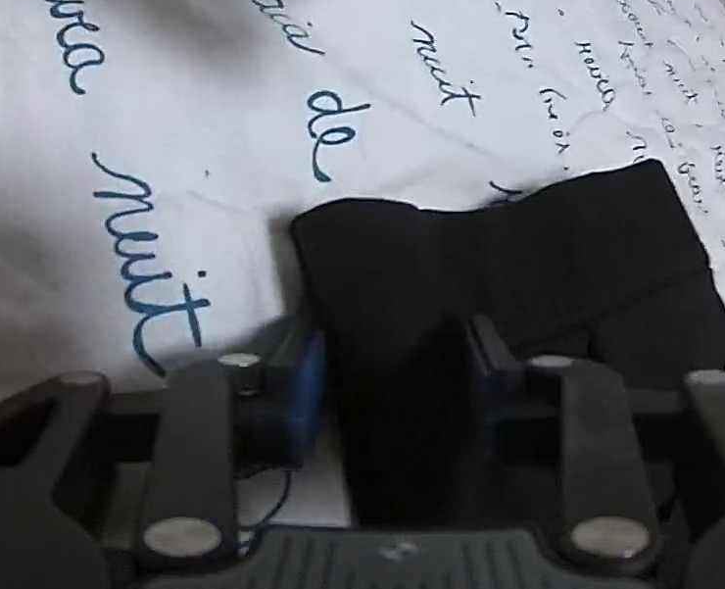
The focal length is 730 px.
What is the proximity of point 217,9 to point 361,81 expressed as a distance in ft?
0.175

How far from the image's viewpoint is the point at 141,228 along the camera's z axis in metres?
0.153

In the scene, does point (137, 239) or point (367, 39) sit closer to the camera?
point (137, 239)

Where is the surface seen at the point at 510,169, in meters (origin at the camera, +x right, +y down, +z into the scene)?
(0.055, -0.046, 0.262)

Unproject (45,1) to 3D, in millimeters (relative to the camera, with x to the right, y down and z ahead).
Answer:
(-78, -68, 155)

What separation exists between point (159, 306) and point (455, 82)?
0.161 metres

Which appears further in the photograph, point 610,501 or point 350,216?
point 350,216

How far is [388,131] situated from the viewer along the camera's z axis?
224 millimetres

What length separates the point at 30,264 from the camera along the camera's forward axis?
131 millimetres

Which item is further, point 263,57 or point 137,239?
point 263,57

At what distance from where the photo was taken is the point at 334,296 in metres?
0.156

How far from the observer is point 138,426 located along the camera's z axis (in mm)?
92

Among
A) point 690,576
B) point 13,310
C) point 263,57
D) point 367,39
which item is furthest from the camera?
point 367,39

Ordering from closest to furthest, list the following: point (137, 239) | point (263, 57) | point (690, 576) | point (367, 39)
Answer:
point (690, 576), point (137, 239), point (263, 57), point (367, 39)

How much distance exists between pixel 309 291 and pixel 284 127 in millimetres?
58

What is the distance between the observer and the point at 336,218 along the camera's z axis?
0.166 metres

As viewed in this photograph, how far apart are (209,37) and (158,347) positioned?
0.092 meters

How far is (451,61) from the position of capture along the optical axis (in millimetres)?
266

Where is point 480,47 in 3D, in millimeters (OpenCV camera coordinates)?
(49, -101, 286)

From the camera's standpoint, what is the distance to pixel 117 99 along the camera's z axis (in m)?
0.161

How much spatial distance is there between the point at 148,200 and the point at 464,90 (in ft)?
0.489

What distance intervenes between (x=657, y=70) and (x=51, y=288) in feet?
1.384

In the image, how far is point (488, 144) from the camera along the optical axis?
0.850 feet
